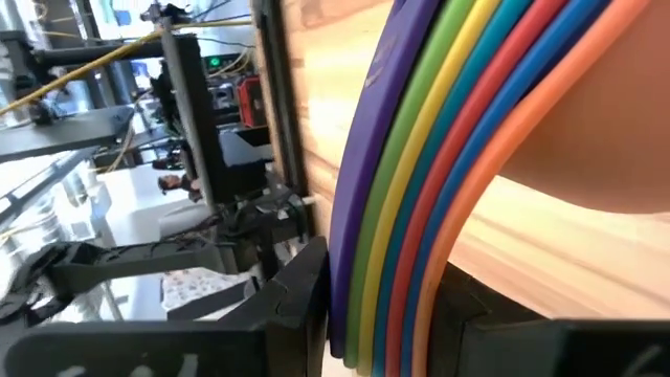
Depth reading at the spot at pixel (129, 338)? Give it in cm. Number only.
3.4
How far is it from the spot at pixel (359, 65) over to the spot at pixel (138, 358)? Give it in cm. Number only.
33.4
Please verify whether the lens is less than 2.3 cm from the spot at pixel (138, 358). Return a boolean.
False
Compute the depth of the spot at pixel (359, 65) in camera coordinates. Give it in cm. Number only.
33.4
am i right that the spot at pixel (423, 156) is further from camera than the spot at pixel (30, 290)
Return a boolean.
False
If you measured from the camera, how much farther would the spot at pixel (129, 176) be than the spot at pixel (88, 248)? Give it in cm. Number only.
374.0
